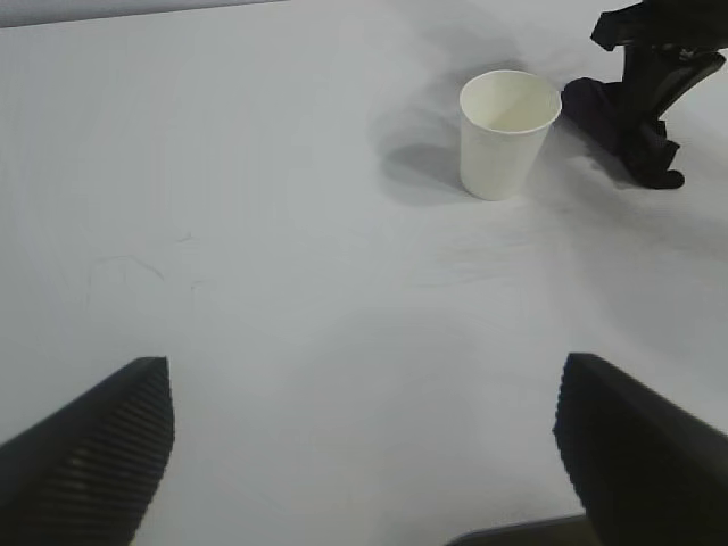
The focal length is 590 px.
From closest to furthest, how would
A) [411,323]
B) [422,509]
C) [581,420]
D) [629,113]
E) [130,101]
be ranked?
[581,420], [422,509], [411,323], [629,113], [130,101]

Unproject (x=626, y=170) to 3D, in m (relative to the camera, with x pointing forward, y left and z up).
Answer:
(0.520, -0.225, 0.077)

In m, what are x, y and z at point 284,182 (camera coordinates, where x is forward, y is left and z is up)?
(0.518, 0.076, 0.066)

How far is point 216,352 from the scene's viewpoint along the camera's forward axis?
418 mm

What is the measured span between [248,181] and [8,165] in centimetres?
21.9

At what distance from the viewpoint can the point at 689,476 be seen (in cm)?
7.9

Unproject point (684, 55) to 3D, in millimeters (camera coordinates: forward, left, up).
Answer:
(442, -234, 151)

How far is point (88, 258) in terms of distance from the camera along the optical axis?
1.539 feet

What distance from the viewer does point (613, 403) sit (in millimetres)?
100

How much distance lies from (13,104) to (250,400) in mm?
415

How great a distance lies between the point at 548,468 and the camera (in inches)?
14.38

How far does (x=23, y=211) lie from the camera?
1.640ft

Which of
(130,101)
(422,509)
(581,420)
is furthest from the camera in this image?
(130,101)

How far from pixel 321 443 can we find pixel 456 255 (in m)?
0.18

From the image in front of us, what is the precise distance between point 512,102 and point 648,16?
114 mm

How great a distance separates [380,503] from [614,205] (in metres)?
0.31

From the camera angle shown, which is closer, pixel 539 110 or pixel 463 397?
pixel 463 397

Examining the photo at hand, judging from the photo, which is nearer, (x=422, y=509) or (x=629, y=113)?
(x=422, y=509)

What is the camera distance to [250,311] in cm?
43.8

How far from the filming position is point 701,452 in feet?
0.27

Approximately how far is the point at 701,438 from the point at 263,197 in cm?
45.1

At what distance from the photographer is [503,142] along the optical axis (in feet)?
1.43

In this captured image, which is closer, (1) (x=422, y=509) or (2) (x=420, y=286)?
(1) (x=422, y=509)
